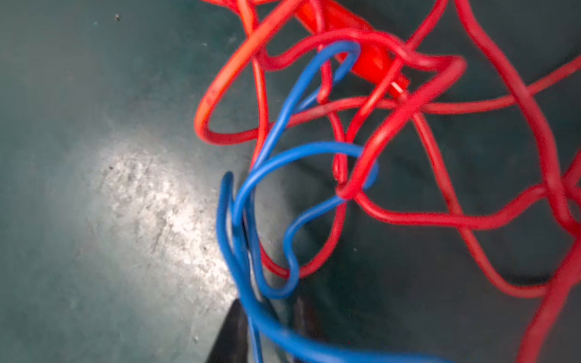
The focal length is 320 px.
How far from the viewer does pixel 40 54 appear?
0.12 metres

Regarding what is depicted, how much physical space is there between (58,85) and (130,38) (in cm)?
3.7

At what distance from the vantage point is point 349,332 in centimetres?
11.7

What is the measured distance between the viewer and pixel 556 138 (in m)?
0.10

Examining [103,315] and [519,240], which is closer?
[519,240]

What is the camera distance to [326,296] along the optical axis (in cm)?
11.7

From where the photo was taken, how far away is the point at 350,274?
0.12m

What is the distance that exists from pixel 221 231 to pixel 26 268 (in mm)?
104

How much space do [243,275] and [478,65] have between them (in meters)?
0.10

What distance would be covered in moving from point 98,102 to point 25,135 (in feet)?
0.12

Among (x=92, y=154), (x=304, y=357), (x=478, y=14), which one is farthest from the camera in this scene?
(x=92, y=154)

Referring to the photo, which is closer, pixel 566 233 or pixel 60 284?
pixel 566 233

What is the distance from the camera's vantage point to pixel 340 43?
0.260ft

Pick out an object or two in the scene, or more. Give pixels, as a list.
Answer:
- blue cable (341, 360)

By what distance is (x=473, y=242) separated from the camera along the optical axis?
0.10 metres

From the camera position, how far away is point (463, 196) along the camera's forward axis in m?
0.11

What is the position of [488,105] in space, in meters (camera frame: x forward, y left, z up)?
(0.102, -0.062, 0.023)

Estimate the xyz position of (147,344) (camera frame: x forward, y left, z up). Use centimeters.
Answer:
(12.8, 5.5, -5.8)
